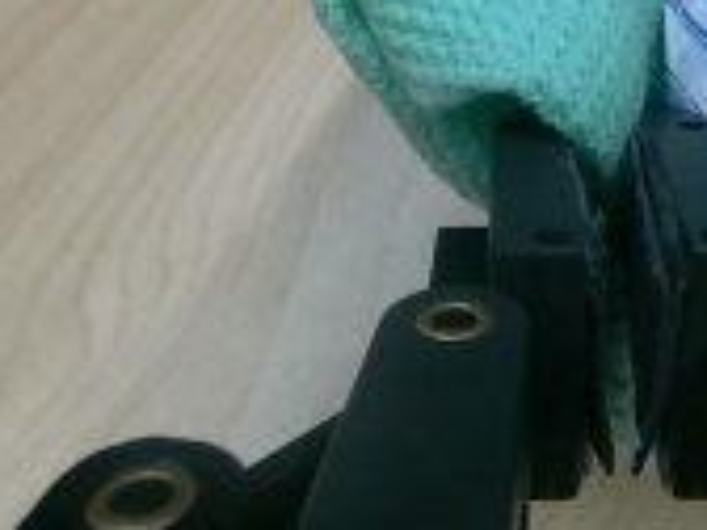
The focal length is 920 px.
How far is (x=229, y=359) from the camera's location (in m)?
0.172

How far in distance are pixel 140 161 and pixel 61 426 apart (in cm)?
5.4

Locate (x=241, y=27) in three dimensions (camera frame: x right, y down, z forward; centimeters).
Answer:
(-2.4, -5.2, 20.4)

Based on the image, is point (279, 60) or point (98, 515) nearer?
point (98, 515)

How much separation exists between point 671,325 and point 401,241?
0.327 feet

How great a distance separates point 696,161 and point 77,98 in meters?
0.150

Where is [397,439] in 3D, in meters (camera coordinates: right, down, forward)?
(0.003, 0.012, 0.065)

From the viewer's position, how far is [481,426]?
6.5 centimetres

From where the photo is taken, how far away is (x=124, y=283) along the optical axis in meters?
0.183

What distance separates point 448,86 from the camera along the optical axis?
0.098 metres

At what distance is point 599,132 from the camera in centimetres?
9.6

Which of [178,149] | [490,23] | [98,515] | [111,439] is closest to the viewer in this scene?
[98,515]

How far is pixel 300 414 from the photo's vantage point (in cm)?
16.5

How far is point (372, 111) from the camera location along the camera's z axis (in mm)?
188

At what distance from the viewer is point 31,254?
0.190 meters

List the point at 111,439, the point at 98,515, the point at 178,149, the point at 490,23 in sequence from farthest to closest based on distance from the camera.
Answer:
1. the point at 178,149
2. the point at 111,439
3. the point at 490,23
4. the point at 98,515

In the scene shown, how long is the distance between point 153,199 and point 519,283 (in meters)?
0.123

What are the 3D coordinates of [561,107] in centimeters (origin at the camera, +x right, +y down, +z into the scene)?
(2.2, -1.7, 9.4)

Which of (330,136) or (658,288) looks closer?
(658,288)

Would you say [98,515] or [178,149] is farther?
[178,149]

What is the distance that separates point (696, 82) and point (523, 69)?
24 mm

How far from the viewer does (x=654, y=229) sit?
0.274 ft
